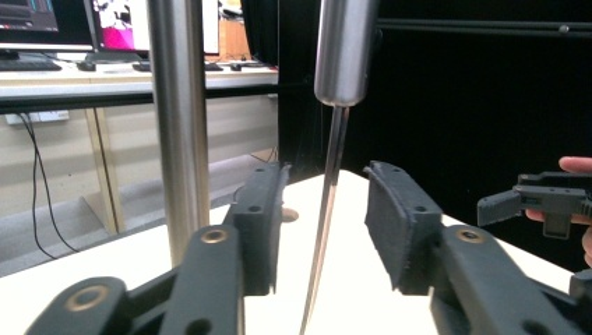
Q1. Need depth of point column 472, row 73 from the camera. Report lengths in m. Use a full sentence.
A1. The z-distance from the camera to point column 472, row 73 is 1.03 m.

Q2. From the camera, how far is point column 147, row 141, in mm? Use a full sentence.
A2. In this image, the depth of point column 147, row 141 is roughly 1331 mm.

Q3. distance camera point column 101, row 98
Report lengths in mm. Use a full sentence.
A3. Relative to the camera, point column 101, row 98 sits at a depth of 841 mm.

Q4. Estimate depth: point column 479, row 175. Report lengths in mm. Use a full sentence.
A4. The distance from the camera to point column 479, row 175 is 1089 mm.

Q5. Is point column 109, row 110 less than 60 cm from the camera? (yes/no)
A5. No.

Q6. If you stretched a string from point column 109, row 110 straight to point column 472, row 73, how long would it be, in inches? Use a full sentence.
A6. The real-world distance between point column 109, row 110 and point column 472, row 73 is approximately 53 in.

